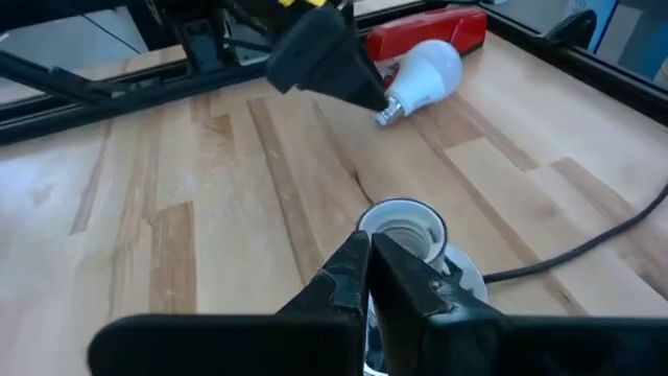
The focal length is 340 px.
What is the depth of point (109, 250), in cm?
26.2
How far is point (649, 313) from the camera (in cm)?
18.6
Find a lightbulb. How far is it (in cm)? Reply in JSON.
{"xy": [428, 78], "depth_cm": 32.3}
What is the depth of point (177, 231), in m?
0.268
